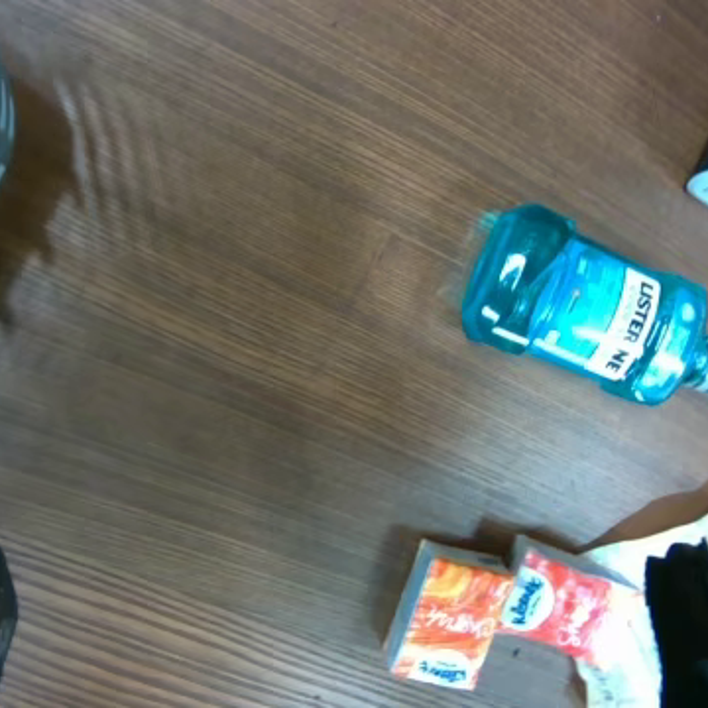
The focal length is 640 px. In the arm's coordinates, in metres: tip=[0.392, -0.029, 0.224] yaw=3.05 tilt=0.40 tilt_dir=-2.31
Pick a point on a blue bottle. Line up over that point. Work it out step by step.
Blue bottle: at (569, 305)
Spot straight below the gripper: (220, 357)
Offset right in the image ≈ 0.173 m
Offset up in the image ≈ 0.028 m
Image right, in the arm's axes = (cos(yaw), sin(yaw)) = (cos(3.05), sin(3.05)) = (-0.996, 0.091)
Image up, in the arm's axes = (-sin(yaw), cos(yaw)) = (-0.091, -0.996)
Move = offset right × image right + offset up × image up = 0.173 × (-0.996, 0.091) + 0.028 × (-0.091, -0.996) = (-0.175, -0.012) m
Goal = tip + move = (0.392, -0.029) + (-0.175, -0.012) = (0.217, -0.041) m
Length of the move = √((-0.175)² + (-0.012)²) = 0.175 m
Lined up before moving (within 0.02 m)? 0.175 ≥ 0.02, so no
